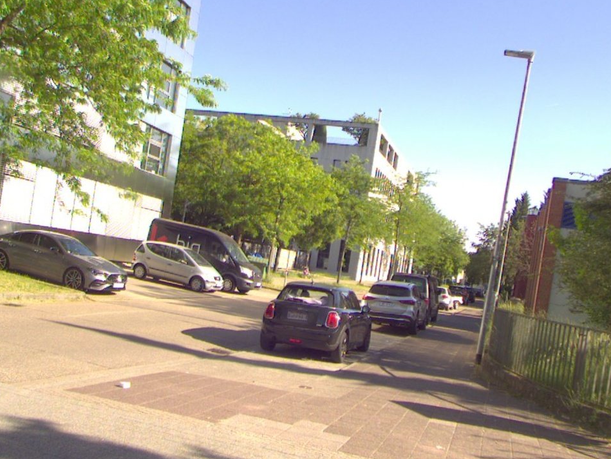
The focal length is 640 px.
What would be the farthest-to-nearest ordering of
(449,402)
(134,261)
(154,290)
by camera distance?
1. (134,261)
2. (154,290)
3. (449,402)

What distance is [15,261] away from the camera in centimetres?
1815

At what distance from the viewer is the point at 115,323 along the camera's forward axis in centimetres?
1282

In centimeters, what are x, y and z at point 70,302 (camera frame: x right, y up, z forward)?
(-593, -176, 1560)

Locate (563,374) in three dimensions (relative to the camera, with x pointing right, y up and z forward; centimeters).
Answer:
(419, -228, 1052)

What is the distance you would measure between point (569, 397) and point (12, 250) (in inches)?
603

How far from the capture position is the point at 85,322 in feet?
40.5

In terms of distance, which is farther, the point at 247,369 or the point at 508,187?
the point at 508,187

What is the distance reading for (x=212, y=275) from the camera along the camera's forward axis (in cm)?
2487

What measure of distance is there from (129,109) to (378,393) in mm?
12100

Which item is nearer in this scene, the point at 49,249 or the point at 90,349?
the point at 90,349

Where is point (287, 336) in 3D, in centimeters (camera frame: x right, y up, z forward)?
(-36, -197, 1207)

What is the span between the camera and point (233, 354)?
1171cm

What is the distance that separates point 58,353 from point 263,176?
27491mm

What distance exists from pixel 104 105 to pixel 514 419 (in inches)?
571

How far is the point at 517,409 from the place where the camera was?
9.40 meters

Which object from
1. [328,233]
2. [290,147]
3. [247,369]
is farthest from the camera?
[328,233]

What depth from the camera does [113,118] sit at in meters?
16.0

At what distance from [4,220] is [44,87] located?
9.00 metres

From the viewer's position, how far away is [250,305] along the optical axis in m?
22.1

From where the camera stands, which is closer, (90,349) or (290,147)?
(90,349)

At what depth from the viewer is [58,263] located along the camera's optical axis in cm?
1774

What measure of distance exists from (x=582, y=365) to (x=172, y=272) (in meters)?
18.1
